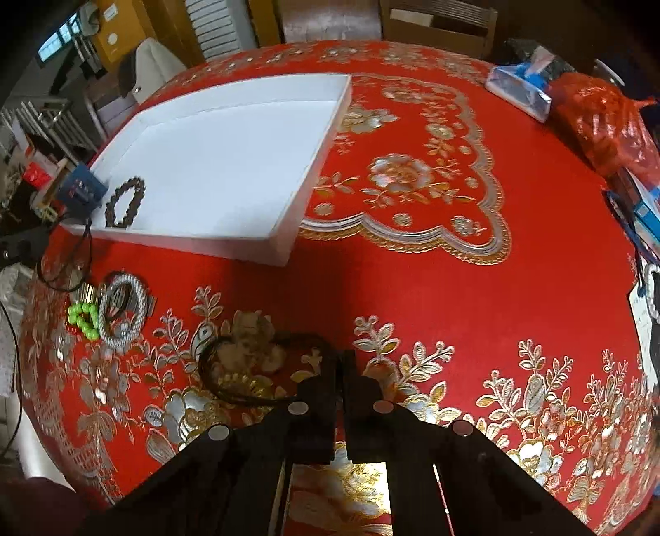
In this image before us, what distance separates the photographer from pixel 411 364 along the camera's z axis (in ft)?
0.413

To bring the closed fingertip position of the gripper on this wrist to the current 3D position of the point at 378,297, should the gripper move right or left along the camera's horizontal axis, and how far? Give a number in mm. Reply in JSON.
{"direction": "right", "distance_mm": 24}

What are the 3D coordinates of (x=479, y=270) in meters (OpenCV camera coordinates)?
(0.093, -0.014, 0.141)

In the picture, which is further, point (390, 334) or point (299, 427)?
point (390, 334)

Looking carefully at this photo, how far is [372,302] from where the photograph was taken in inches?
5.48

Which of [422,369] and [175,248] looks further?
[175,248]

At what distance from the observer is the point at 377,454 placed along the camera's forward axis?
0.212 feet

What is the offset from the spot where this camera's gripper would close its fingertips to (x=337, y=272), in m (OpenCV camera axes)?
(0.001, -0.048, 0.017)

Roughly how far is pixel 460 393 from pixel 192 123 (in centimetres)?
38.0

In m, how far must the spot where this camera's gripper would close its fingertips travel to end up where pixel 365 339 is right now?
0.020

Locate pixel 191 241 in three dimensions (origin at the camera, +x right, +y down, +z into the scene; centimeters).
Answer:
(-8.6, -3.1, 13.5)

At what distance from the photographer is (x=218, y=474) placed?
0.164 ft

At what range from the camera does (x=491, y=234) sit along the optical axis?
0.489 ft

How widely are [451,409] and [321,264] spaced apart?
0.364 ft

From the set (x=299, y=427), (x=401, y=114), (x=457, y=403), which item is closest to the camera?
(x=299, y=427)

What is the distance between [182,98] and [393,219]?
323 millimetres

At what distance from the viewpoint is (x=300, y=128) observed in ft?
0.647

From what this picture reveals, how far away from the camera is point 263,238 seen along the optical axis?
0.387ft

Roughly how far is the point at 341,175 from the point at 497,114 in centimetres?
24.4

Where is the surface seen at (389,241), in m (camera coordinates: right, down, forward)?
(0.035, -0.031, 0.151)

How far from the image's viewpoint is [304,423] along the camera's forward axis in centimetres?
7.2

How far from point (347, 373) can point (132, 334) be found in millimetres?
156

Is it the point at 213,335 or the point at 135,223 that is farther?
the point at 135,223

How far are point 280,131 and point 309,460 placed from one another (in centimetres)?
24.3

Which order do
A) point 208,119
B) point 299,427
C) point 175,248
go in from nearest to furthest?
point 299,427, point 175,248, point 208,119

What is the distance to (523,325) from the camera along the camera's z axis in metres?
0.126

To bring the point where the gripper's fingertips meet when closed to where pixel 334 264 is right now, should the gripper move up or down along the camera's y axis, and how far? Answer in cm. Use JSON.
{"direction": "up", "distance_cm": 5.3}
